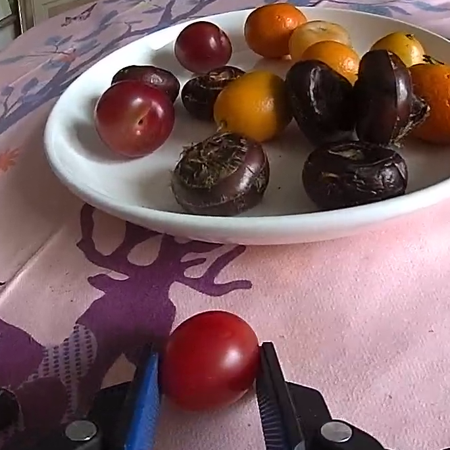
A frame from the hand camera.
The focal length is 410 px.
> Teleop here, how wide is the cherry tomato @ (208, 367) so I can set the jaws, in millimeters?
In reality, the cherry tomato @ (208, 367) is 28 mm wide.
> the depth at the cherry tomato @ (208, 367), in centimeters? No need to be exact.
In this image, the depth of the cherry tomato @ (208, 367) is roughly 11 cm.
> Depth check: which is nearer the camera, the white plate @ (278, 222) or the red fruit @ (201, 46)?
Comparing how far the white plate @ (278, 222) and the red fruit @ (201, 46) are from the camera, the nearer is the white plate.
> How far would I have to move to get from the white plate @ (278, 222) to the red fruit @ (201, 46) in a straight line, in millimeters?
The distance separating the white plate @ (278, 222) and the red fruit @ (201, 46) is roughly 186 mm.
